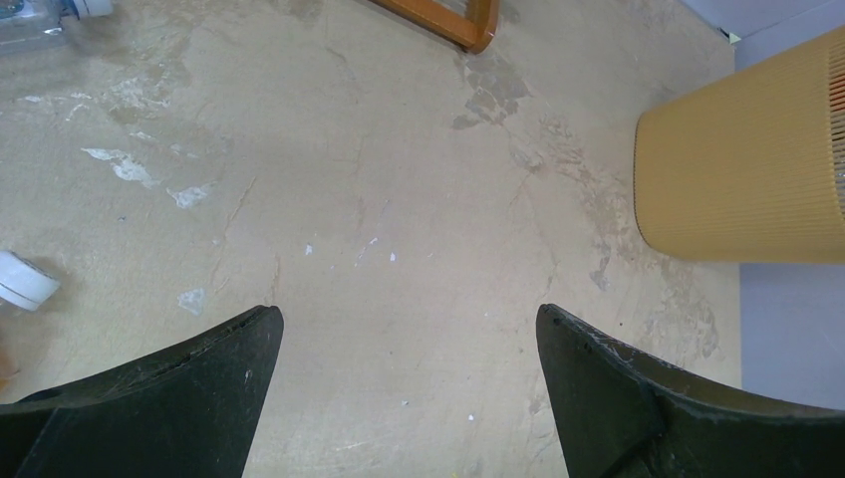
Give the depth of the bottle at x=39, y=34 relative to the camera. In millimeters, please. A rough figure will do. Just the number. 252
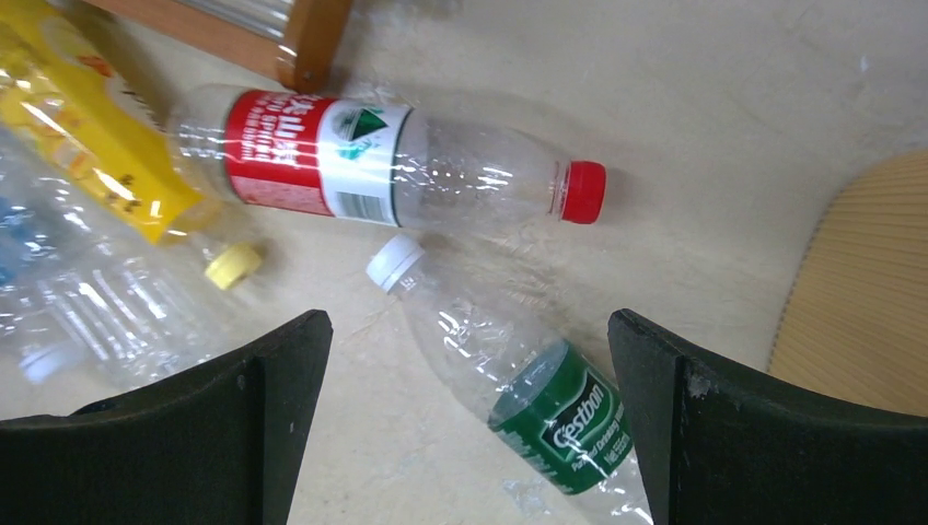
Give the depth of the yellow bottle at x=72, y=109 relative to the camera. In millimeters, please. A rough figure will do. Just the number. 246
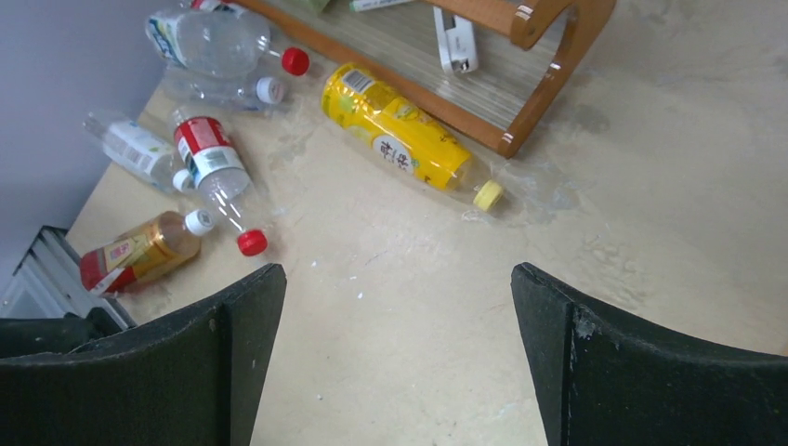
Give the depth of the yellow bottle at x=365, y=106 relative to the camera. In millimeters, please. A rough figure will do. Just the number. 409
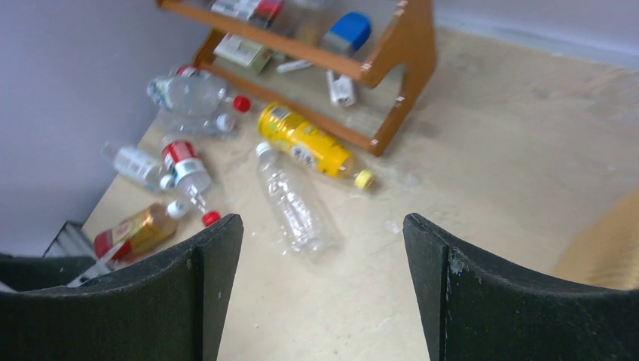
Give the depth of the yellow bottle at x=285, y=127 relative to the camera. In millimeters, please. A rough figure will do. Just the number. 528
